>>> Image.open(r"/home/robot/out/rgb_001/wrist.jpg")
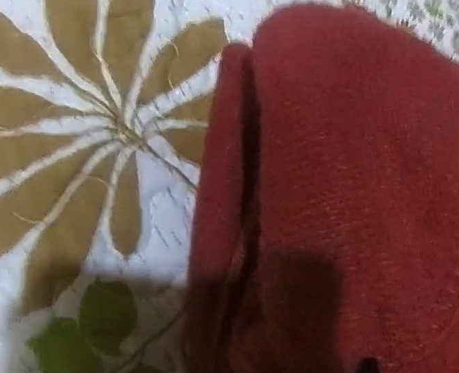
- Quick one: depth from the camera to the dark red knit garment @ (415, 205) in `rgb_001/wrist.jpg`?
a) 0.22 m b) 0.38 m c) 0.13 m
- c)
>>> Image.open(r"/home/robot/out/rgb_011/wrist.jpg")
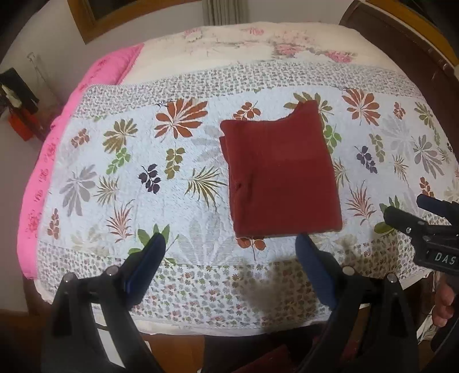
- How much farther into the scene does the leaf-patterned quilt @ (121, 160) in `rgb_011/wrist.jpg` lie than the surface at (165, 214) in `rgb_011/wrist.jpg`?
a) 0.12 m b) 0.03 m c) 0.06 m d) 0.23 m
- c)
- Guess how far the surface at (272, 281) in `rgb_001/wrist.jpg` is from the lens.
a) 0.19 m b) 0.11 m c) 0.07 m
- b)
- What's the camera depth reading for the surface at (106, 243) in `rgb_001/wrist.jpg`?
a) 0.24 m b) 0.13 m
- b)
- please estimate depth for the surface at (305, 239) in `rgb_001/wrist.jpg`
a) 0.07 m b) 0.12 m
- b)
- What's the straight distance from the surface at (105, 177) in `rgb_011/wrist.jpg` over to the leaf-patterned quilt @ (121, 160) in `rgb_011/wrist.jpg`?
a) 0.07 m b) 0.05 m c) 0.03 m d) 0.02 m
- a)
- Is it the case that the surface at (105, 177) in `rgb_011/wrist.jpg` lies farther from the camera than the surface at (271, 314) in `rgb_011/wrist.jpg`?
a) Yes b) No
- a)
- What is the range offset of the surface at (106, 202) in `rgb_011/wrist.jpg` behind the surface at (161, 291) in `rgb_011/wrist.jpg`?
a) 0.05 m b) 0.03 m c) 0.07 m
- c)
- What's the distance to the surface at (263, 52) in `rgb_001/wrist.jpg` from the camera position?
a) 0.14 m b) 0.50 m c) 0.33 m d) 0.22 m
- a)
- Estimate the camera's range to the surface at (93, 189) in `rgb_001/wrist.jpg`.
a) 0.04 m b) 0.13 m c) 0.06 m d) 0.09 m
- b)
